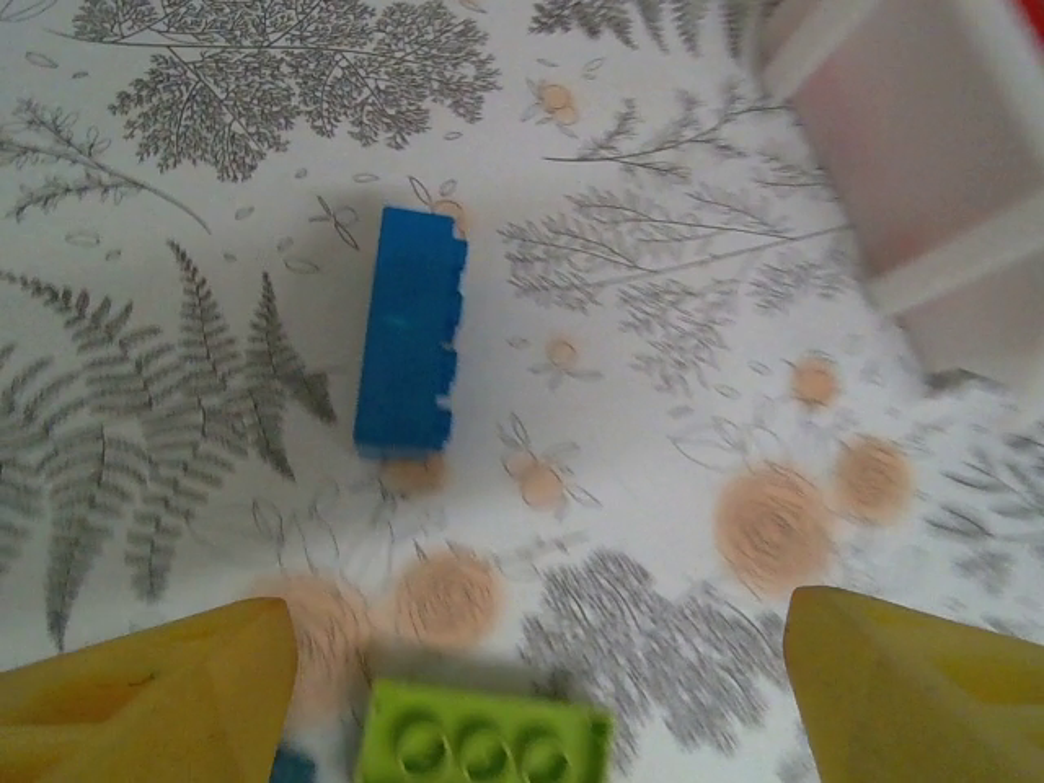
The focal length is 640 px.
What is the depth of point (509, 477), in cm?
19.0
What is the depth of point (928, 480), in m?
0.220
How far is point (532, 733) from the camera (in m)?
0.165
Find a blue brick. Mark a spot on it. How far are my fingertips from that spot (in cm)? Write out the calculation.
Where the fingertips would meet: pixel (539, 625), depth ≈ 9.4 cm
Blue brick: pixel (411, 331), depth ≈ 16.1 cm
Forward = object depth - fingertip depth = 16.1 - 9.4 = 6.7 cm
Right of the fingertips ≈ -3.1 cm
Down from the fingertips ≈ -5.0 cm
Straight-line distance = sqrt(forward^2 + right^2 + down^2) = sqrt(6.7^2 + (-3.1)^2 + (-5.0)^2) = 8.9 cm
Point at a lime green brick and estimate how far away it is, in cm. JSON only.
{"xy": [482, 736], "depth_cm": 16.1}
